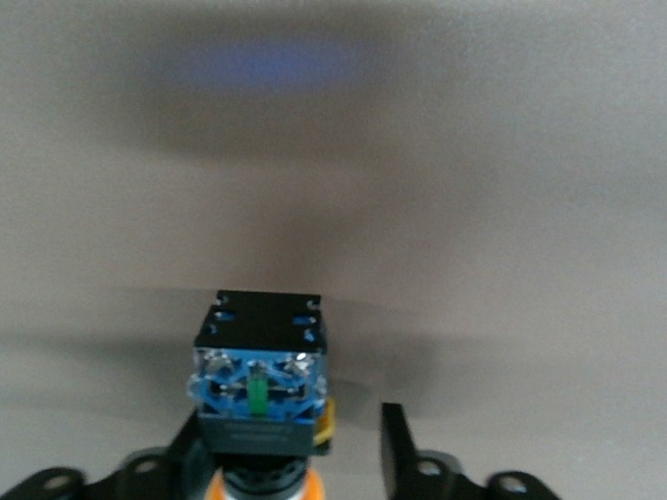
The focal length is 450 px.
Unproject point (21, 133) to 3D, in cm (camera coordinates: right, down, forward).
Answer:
(-8.1, -3.0, 11.7)

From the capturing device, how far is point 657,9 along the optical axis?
0.11m

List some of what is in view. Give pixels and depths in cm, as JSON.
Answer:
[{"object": "button", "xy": [262, 428], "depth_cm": 12.3}]

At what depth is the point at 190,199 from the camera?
12.5 centimetres

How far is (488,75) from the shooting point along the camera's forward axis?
11.2cm

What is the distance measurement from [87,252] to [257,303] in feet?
0.17

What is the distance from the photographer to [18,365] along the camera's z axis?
0.492ft

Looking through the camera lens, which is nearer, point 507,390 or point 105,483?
point 105,483

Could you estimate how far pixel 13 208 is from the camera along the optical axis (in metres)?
0.12

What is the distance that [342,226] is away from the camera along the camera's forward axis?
130 millimetres

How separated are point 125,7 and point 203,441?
115mm

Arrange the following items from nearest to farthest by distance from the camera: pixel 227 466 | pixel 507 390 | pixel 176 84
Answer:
pixel 176 84 → pixel 227 466 → pixel 507 390

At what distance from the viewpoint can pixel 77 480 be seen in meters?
0.11

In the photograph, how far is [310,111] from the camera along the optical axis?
0.12m

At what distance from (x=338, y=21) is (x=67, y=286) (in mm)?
109

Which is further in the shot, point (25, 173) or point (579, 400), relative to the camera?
point (579, 400)

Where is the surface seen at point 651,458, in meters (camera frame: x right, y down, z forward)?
(0.127, 0.083, 0.176)

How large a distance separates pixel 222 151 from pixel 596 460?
7.19 inches
